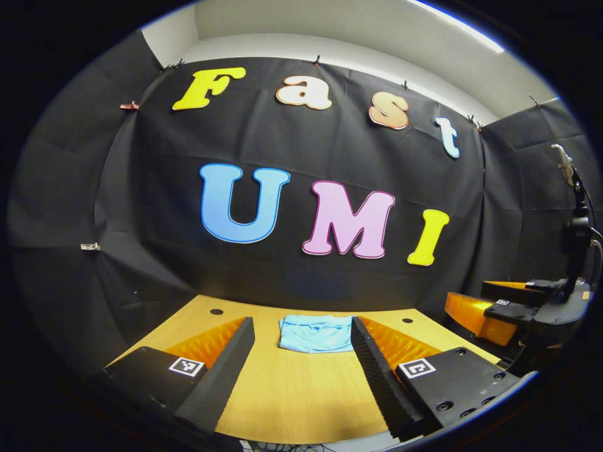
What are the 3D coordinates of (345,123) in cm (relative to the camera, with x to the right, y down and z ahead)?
(17.3, -47.9, 72.0)

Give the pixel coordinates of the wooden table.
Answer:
[293, 395]

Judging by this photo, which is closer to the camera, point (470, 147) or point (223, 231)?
point (223, 231)

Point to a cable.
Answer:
(599, 262)

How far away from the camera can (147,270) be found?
0.640 m

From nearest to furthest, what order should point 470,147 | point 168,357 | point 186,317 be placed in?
point 168,357 → point 186,317 → point 470,147

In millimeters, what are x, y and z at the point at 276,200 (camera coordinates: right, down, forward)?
(-89, -103, 716)

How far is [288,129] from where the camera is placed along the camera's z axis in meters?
0.695

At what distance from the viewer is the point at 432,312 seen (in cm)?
87.7

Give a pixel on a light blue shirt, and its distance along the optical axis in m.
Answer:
(315, 333), 0.631 m

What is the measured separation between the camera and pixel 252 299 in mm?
796

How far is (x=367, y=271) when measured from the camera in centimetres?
81.4

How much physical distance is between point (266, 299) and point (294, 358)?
0.357 meters

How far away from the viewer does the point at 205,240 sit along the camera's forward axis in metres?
0.704

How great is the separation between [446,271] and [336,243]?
67.9 cm

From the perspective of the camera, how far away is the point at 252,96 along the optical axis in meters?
0.652

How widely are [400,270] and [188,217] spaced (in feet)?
3.058

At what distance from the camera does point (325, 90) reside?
69.8 centimetres

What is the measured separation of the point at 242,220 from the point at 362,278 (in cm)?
55.8

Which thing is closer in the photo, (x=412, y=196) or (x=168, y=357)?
(x=168, y=357)
